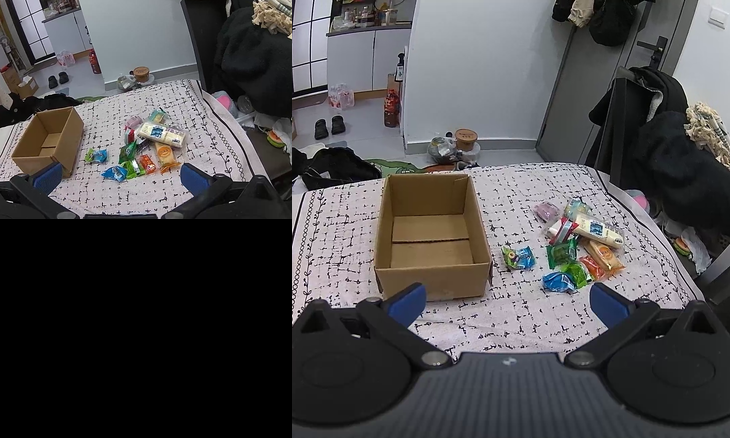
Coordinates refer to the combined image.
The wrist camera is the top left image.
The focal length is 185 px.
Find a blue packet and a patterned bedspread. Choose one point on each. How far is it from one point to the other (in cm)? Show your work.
Blue packet: pixel (114, 173), depth ≈ 41.9 cm
Patterned bedspread: pixel (116, 198), depth ≈ 38.5 cm
Offset across the image ≈ 5.1 cm
Depth offset = 41.9 − 38.5 = 3.4 cm
Total distance = √(offset across the image² + depth offset²) = √(5.1² + 3.4²) = 6.1 cm
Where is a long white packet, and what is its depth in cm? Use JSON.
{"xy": [161, 135], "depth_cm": 44.1}
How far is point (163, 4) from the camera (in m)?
1.250
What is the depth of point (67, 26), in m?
2.357
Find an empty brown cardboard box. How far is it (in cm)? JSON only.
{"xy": [69, 144], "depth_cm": 48.6}
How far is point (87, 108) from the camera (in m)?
0.695
